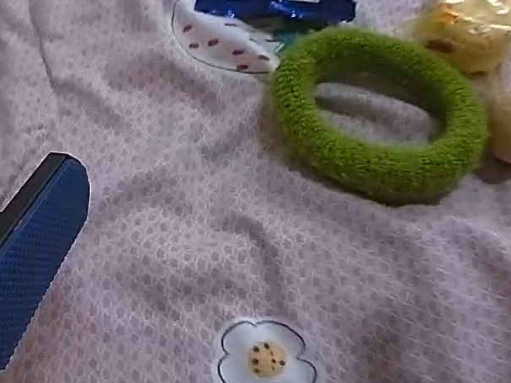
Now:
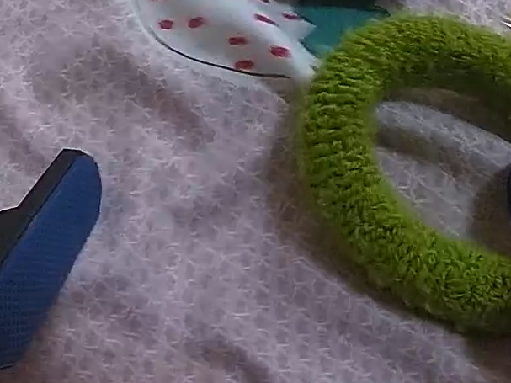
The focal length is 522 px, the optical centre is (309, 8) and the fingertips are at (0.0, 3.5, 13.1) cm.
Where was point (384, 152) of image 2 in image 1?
[328, 111]
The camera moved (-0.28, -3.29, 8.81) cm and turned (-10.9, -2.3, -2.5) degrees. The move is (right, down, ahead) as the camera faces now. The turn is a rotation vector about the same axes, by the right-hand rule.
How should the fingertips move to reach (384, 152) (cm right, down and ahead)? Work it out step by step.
Match in image 1: (328, 111)
Lens distortion: small
Without the rotation = (328, 111) rotated by (10.9, 2.3, 2.5) degrees = (346, 12)
Disparity in y = 12 − 152 = -140 px
Pixels from centre = 12 − 8 = 4 px
Depth = (focal length × move down − pixels from centre × move ahead) ÷ disparity = (522 × (-3.29) − 4 × 8.81) ÷ (-140) = (-1717.38 − 35.24) ÷ (-140) = -1752.62 ÷ (-140) = 12.5 cm
Right of the camera ≈ 1.9 cm
Down from the camera ≈ 3.6 cm
From the fingertips = (right, down, depth) − fingertips = (1.9, 3.6, 12.5) − (0.0, 3.5, 13.1) = (1.9, 0.1, -0.6) cm
Would the fingertips close on that exact spot? yes
